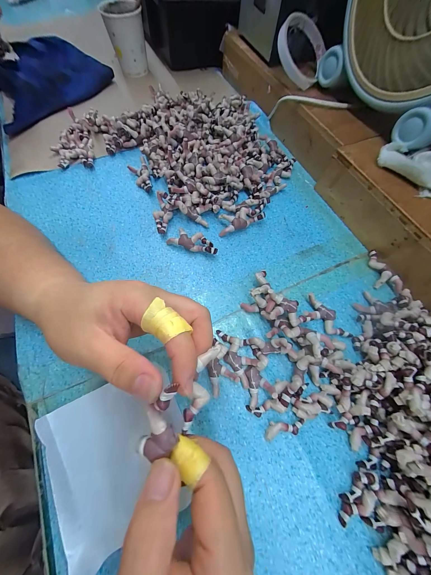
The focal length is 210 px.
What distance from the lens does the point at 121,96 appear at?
1.362 ft

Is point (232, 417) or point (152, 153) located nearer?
point (232, 417)

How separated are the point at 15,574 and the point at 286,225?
50.9 cm

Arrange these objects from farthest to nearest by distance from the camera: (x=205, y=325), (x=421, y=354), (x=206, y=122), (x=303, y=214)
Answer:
(x=206, y=122) > (x=303, y=214) > (x=421, y=354) > (x=205, y=325)

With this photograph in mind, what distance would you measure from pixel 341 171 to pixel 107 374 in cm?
33.2

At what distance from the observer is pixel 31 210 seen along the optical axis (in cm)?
29.6

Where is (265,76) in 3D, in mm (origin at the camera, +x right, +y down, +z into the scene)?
(76, -323, 321)

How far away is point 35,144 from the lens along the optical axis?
339 millimetres

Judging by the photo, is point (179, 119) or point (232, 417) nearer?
point (232, 417)

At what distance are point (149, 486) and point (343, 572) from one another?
18.5 cm

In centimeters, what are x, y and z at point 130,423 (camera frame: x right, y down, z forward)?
(-7.8, 12.4, 19.0)

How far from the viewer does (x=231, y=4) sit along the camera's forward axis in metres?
0.342

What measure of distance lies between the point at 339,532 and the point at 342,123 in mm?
426

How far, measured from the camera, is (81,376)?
0.207 m

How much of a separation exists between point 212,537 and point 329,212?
13.33 inches

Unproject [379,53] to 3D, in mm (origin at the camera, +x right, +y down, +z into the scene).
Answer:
(193, -276, 246)

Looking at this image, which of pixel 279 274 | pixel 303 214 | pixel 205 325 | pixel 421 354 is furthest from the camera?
pixel 303 214

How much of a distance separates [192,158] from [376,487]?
15.19 inches

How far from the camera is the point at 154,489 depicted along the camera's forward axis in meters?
0.099

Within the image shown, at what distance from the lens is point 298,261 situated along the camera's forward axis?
0.262m

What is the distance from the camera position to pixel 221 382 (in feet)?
0.682

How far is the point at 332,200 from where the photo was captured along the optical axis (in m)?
0.297

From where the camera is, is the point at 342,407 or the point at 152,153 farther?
the point at 152,153
